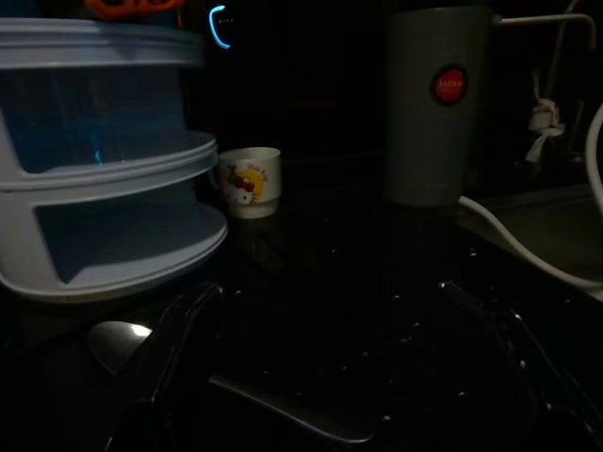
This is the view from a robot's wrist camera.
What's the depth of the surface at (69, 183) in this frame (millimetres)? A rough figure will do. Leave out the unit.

295

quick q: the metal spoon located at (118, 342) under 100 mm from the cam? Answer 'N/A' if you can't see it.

no

